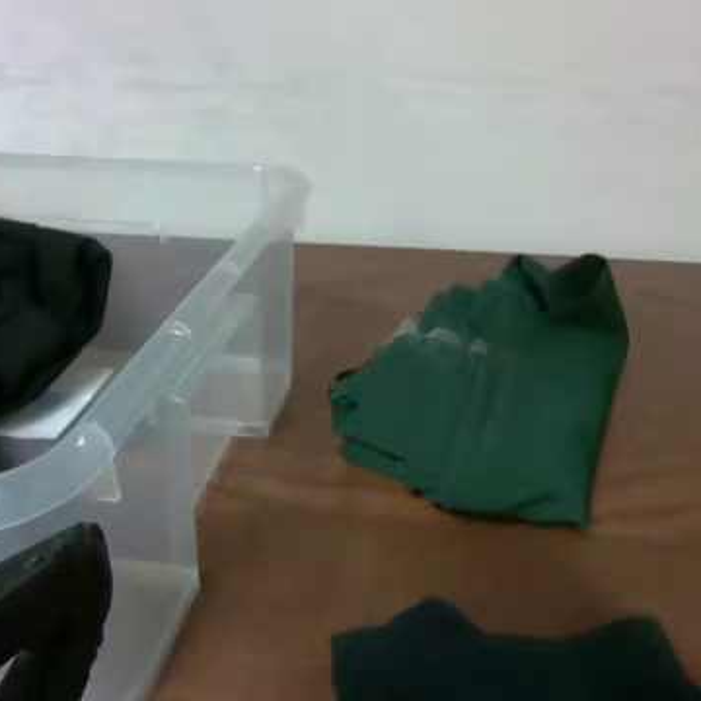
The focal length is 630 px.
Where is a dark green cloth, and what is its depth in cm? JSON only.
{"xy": [474, 402], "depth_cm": 32.7}
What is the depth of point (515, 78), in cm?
54.3
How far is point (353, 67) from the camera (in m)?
0.549
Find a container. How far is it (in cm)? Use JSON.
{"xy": [197, 222], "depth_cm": 38.6}
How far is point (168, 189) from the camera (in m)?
0.378
